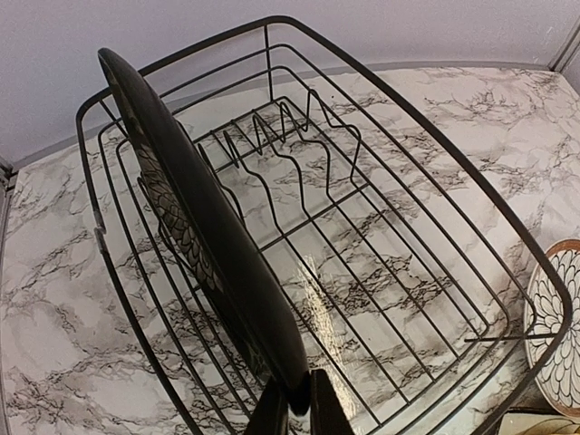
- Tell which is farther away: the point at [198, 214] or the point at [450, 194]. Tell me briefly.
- The point at [450, 194] is the more distant one.
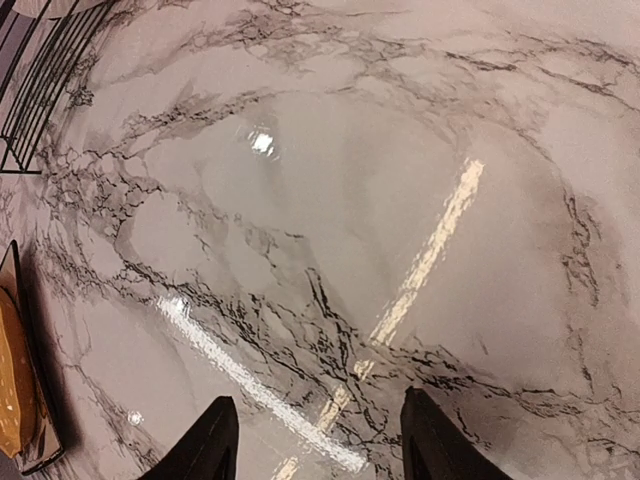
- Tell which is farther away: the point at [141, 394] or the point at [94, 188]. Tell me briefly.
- The point at [94, 188] is the more distant one.
